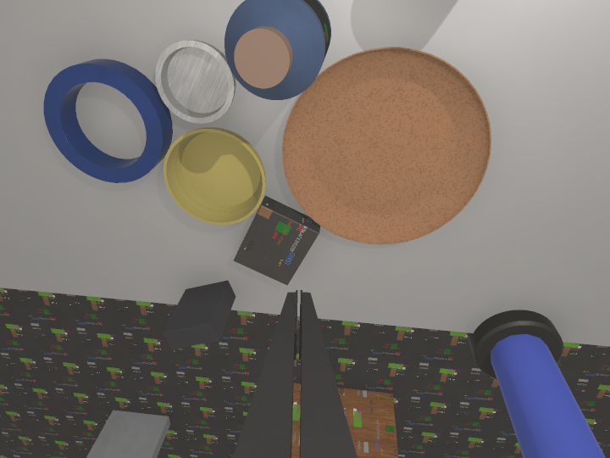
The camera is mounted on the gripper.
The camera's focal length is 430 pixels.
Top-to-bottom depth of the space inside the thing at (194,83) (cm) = 1.1 cm
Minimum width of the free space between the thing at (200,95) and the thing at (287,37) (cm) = 2.4 cm
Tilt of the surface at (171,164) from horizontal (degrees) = 77 deg
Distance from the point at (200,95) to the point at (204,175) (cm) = 7.3 cm
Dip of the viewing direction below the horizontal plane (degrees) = 59 deg
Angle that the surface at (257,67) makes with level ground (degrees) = 0 deg
